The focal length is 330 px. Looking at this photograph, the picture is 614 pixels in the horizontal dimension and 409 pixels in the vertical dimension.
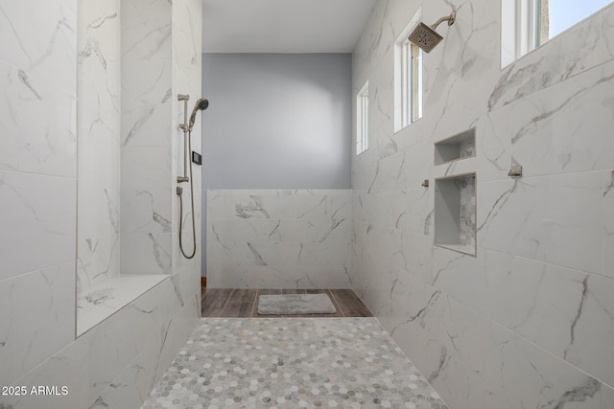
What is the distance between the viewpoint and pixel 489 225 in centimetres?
126

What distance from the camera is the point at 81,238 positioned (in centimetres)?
166

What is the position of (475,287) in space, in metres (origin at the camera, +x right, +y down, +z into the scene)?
(0.68, 0.34, 1.34)

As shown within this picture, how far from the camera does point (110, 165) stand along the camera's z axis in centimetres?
190

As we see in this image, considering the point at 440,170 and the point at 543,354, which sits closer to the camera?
the point at 543,354

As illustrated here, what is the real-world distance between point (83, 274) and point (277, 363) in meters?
1.18

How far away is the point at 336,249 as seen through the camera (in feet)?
12.4

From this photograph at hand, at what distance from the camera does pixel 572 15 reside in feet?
3.24

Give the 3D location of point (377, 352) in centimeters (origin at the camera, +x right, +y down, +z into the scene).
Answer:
(46, 97, 218)

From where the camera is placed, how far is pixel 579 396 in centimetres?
86

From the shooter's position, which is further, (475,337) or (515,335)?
(475,337)

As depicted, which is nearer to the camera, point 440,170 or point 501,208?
point 501,208

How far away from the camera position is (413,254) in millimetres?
1999

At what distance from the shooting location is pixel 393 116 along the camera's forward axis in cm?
237

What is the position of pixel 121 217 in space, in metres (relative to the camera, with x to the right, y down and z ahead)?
(-1.11, 0.08, 1.98)

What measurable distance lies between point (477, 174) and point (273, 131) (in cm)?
279

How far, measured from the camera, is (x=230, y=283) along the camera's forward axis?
372 cm

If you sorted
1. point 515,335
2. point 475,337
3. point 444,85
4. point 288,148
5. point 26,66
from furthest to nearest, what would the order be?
point 288,148 > point 444,85 > point 475,337 > point 515,335 > point 26,66

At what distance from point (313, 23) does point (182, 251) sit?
8.13ft

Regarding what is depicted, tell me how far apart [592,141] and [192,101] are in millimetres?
2318

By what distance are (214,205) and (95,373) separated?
2648 mm

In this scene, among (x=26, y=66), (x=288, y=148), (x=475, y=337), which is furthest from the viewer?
(x=288, y=148)

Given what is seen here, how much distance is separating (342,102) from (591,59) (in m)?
3.13
